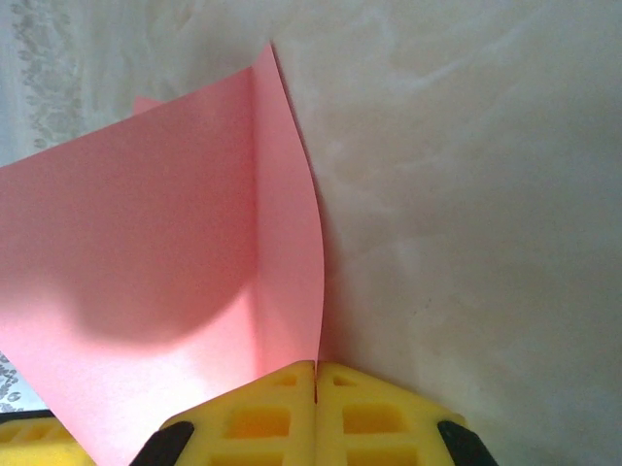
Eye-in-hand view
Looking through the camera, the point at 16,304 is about 8.3 cm away.
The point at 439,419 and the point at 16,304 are 9.0 cm apart.
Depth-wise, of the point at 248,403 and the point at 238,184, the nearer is the point at 248,403.
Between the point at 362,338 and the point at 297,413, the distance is 2.5 cm.
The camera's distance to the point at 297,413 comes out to 6.6 cm.
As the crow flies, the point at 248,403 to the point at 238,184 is 5.6 cm.
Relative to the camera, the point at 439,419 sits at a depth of 6.4 cm.
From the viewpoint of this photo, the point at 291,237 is 9.7 cm away.
